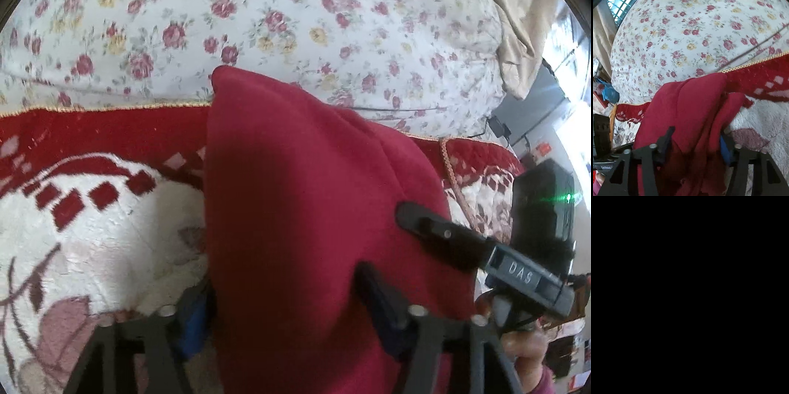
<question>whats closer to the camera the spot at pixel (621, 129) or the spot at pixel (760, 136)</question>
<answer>the spot at pixel (760, 136)</answer>
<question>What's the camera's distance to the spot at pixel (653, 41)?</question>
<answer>28.8 cm</answer>
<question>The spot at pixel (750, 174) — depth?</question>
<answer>6.2 cm</answer>
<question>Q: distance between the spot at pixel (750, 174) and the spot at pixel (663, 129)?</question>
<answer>13.5 cm</answer>
